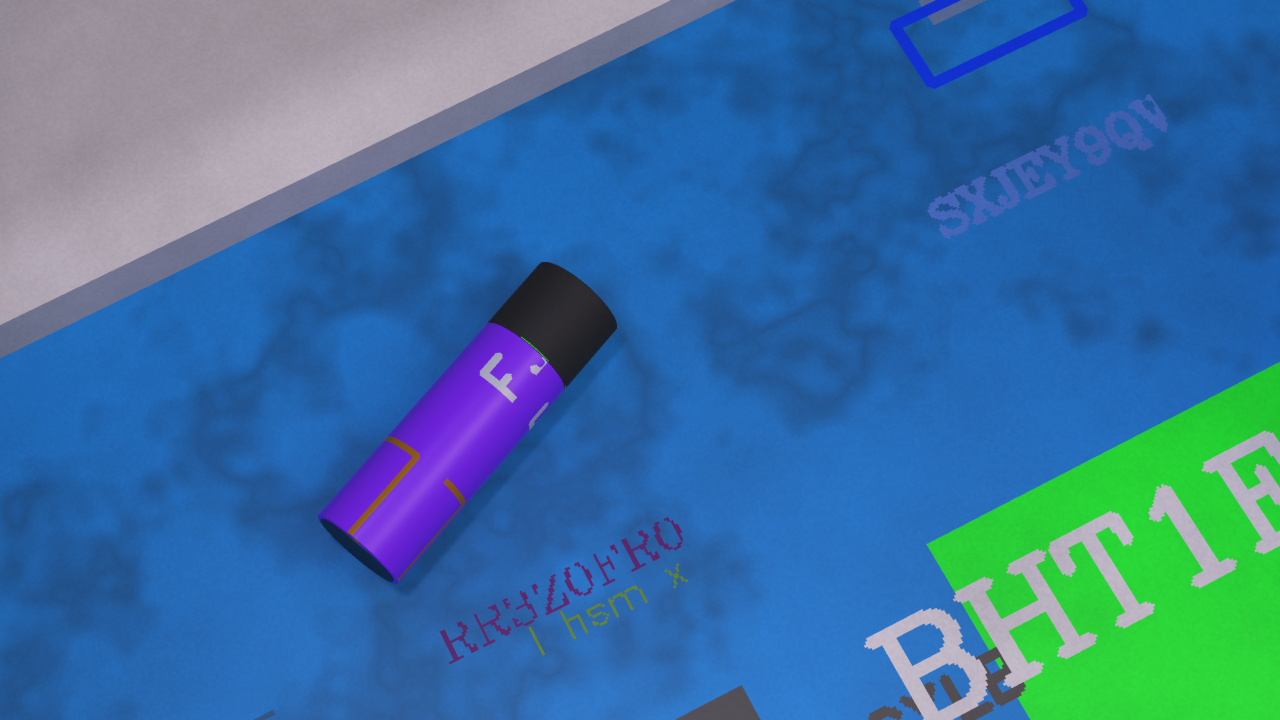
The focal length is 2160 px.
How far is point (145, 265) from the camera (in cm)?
45.4
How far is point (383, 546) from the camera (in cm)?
42.0
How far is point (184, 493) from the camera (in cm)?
44.5
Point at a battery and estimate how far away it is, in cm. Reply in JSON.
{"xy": [468, 421], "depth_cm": 42.7}
